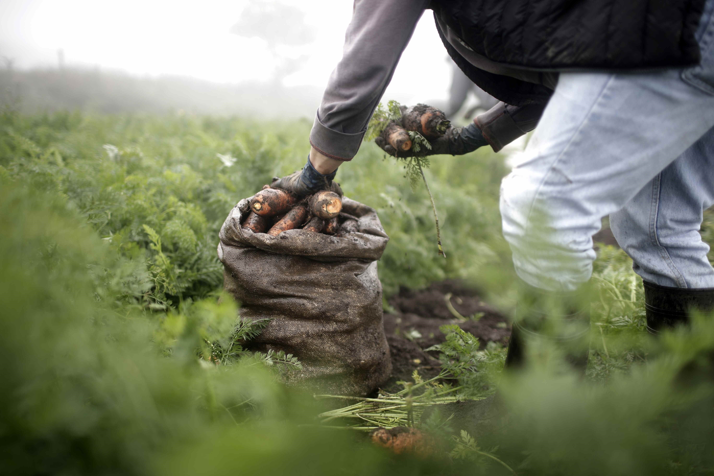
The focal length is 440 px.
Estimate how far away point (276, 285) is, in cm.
99.4
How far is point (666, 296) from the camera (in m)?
0.86
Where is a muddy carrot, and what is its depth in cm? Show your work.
Location: (272, 202)
Endpoints: (250, 205), (296, 198)
Size in the image = √((296 − 250)² + (205 − 198)²) = 47 px
Actual size ≈ 11.3 cm
Distance from the camera = focal length × actual size ÷ size in the image = 440 × 11.3 ÷ 47 = 105.8 cm
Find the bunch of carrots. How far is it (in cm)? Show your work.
Location: (298, 213)
Endpoints: (251, 210), (355, 217)
Size in the image = √((355 − 251)² + (217 − 210)²) = 104 px
Actual size ≈ 25.5 cm
Distance from the camera = focal length × actual size ÷ size in the image = 440 × 25.5 ÷ 104 = 107.9 cm
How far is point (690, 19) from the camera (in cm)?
61.1
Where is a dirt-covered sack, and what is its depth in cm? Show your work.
Location: (313, 298)
Endpoints: (238, 204), (382, 382)
Size in the image = √((382 − 238)² + (382 − 204)²) = 229 px
Actual size ≈ 52.2 cm
Distance from the camera = focal length × actual size ÷ size in the image = 440 × 52.2 ÷ 229 = 100.3 cm
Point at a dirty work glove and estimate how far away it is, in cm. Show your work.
Location: (444, 143)
Endpoints: (383, 150), (484, 138)
Size in the image = √((484 − 383)² + (150 − 138)²) = 102 px
Actual size ≈ 24.9 cm
Distance from the camera = focal length × actual size ÷ size in the image = 440 × 24.9 ÷ 102 = 107.4 cm
